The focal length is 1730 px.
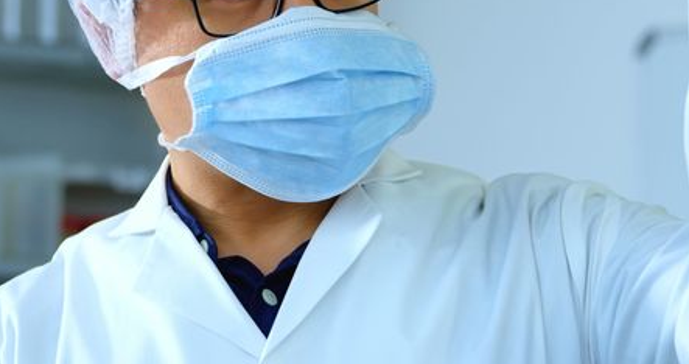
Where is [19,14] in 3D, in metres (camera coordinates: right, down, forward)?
(-0.70, -0.36, 3.66)

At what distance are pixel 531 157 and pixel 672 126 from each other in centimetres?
30

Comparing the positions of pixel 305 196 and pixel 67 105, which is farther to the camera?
pixel 67 105

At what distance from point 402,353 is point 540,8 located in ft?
7.14

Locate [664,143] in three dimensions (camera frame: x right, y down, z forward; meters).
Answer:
(0.58, -0.07, 3.18)

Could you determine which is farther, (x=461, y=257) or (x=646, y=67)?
(x=646, y=67)

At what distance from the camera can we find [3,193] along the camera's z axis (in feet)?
11.8

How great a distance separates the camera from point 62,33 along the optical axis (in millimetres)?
3732

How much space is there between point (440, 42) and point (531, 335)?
231 cm

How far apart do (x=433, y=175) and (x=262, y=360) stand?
0.89 feet

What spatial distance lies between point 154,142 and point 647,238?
2.84 meters

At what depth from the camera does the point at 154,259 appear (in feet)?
4.46

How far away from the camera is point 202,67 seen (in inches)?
51.9

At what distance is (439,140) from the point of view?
3.56 meters

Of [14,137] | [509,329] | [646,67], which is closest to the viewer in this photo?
[509,329]

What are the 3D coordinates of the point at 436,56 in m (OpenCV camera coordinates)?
(0.19, -0.26, 3.56)

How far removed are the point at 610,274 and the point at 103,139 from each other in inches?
115

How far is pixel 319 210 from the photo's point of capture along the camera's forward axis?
1393mm

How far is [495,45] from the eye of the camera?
3434 millimetres

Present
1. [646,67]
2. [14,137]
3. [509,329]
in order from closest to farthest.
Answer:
[509,329] → [646,67] → [14,137]

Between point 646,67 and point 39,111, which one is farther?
point 39,111

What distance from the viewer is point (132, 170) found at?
401 cm

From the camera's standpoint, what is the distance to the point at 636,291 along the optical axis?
1227 millimetres
